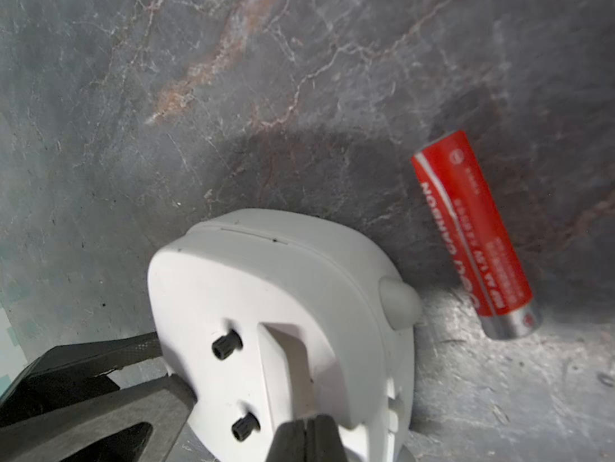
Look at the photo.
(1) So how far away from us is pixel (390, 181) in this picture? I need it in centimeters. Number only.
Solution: 11
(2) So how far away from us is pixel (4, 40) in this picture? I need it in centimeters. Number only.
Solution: 24
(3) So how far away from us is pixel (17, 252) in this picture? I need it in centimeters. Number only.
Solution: 38
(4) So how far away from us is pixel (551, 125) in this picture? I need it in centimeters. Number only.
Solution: 8
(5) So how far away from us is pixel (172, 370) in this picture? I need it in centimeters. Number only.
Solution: 15
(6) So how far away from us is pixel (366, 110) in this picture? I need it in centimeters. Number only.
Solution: 11
